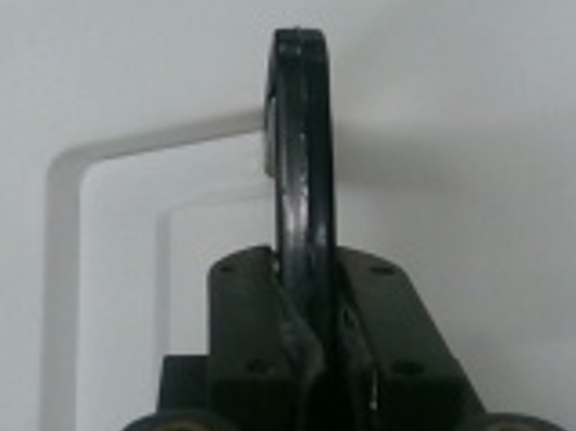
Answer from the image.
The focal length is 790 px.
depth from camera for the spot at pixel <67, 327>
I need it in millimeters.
Approx. 167 mm
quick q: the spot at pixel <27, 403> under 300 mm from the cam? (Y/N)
Y
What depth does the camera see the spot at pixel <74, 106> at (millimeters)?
Approx. 176 mm
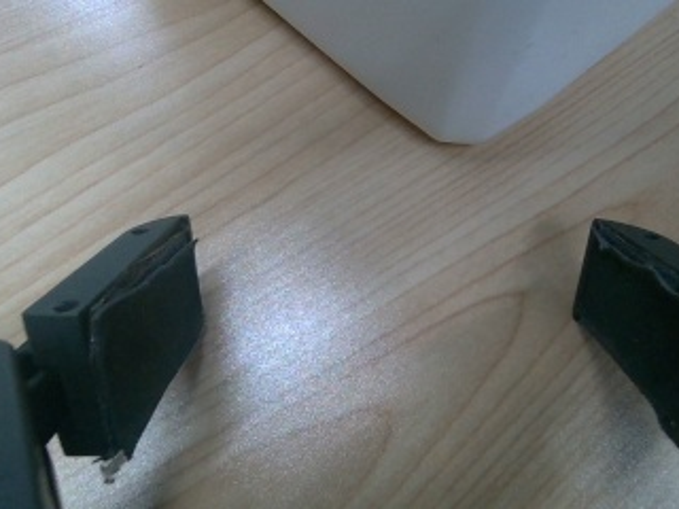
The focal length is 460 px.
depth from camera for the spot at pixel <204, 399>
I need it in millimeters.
Approx. 111 mm
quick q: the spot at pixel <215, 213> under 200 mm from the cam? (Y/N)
Y
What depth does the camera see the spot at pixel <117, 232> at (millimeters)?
Approx. 129 mm
